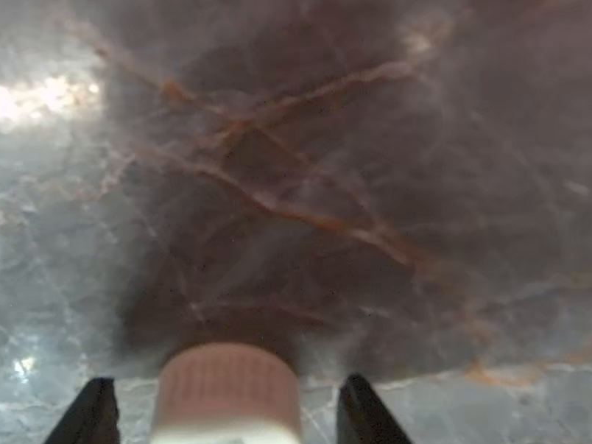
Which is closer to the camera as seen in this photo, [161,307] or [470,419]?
[161,307]

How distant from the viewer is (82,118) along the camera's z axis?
69 millimetres

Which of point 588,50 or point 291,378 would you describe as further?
point 291,378

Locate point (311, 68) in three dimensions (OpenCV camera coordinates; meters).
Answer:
(0.002, -0.020, 0.067)

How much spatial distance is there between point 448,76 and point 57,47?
0.054 meters

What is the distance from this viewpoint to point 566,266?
0.311ft

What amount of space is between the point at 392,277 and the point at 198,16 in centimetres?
5.5

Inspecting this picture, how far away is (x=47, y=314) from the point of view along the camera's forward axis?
9.4cm

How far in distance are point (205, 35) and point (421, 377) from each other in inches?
3.14

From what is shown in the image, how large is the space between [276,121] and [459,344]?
5.9 cm

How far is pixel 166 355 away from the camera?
0.341ft

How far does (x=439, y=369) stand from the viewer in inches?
4.37

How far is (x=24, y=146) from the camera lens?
7.1cm

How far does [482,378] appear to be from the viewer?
114 mm

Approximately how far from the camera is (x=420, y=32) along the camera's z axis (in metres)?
0.066

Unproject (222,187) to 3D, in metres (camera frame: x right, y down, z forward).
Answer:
(-0.012, -0.005, 0.079)

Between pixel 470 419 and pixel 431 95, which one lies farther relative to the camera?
pixel 470 419

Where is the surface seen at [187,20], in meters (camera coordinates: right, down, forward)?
(-0.014, -0.025, 0.061)

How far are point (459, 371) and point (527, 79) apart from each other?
6.0 cm

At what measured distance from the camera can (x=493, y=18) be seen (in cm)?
6.6

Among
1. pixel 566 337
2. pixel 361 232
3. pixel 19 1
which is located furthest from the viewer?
pixel 566 337

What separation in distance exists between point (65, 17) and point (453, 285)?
3.02 inches

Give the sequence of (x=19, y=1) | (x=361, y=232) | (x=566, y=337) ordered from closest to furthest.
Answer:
(x=19, y=1) → (x=361, y=232) → (x=566, y=337)
